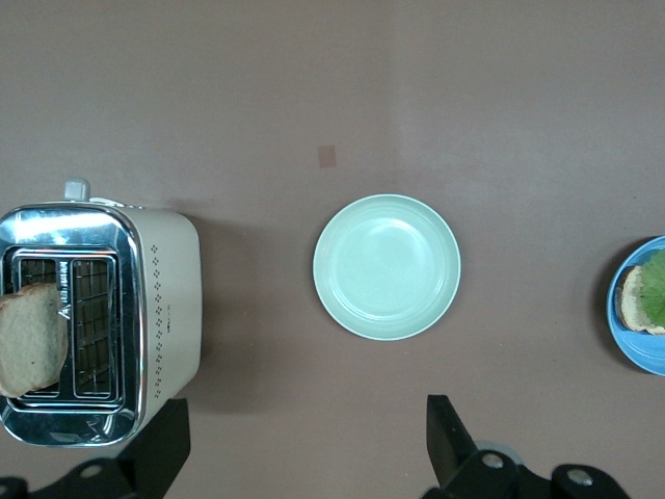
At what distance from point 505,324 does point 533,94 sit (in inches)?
12.70

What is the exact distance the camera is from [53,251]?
38.9 centimetres

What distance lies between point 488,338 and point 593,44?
1.406 feet

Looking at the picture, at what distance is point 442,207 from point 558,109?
0.208m

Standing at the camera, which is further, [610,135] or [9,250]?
[610,135]

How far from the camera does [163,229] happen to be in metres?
0.457

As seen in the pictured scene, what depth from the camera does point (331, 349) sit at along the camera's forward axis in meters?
0.574

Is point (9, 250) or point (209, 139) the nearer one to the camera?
point (9, 250)

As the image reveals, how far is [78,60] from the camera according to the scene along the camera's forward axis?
1.832 feet

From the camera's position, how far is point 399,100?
1.816ft

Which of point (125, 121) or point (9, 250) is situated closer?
point (9, 250)

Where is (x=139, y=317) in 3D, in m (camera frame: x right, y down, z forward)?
(-0.194, 0.063, 0.397)

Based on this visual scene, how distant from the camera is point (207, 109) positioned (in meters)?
0.559

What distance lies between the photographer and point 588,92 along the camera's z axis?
548 millimetres

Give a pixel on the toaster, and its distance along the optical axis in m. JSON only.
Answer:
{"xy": [99, 323], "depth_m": 0.424}

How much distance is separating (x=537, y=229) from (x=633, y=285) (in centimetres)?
14.7

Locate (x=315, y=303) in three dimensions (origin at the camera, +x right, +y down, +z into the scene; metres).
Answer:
(-0.029, 0.069, 0.571)

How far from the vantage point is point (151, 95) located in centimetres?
55.9
